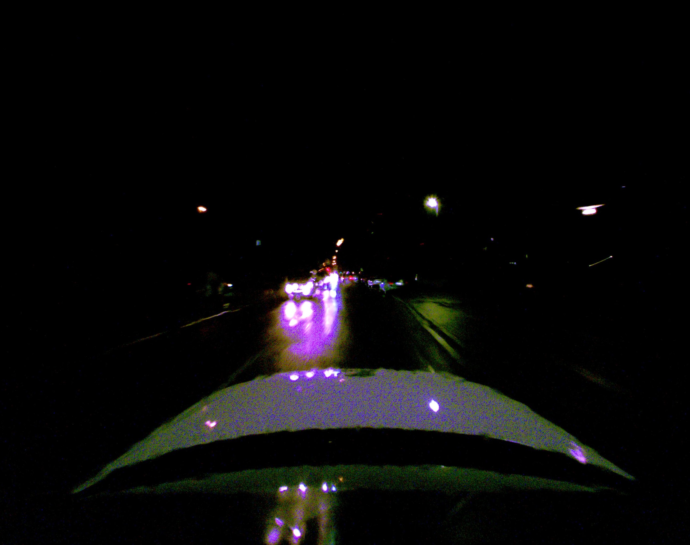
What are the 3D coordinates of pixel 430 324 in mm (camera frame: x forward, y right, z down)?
(7558, 2350, 1556)

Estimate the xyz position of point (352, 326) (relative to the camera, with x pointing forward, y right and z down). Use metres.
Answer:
(7.54, 0.09, 1.61)

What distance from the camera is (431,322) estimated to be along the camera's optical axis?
7744 mm

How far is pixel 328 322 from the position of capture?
831 centimetres

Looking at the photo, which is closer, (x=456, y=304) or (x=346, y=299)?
(x=456, y=304)

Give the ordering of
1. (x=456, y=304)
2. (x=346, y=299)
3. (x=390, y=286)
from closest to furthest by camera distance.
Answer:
(x=456, y=304), (x=346, y=299), (x=390, y=286)

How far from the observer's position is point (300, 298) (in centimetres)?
1735

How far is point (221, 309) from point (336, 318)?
595cm

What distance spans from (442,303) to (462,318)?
512 centimetres

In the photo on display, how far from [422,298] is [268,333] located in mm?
12559

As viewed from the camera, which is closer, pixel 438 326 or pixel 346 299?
pixel 438 326

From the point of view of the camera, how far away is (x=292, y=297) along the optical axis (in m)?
17.3

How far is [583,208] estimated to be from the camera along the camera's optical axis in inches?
543

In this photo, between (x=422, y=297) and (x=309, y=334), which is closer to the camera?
(x=309, y=334)

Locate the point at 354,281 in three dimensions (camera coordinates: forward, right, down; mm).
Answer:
(65519, 1082, 2573)

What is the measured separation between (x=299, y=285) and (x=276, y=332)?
10.6m

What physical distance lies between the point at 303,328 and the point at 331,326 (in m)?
0.86

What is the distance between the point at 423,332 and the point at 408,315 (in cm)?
274

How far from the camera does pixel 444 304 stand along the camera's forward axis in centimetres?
1287

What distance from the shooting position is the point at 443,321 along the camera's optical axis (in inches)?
309

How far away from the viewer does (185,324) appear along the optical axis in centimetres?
863

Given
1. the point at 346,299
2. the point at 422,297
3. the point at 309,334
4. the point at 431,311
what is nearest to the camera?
the point at 309,334

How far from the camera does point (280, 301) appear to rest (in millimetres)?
15371
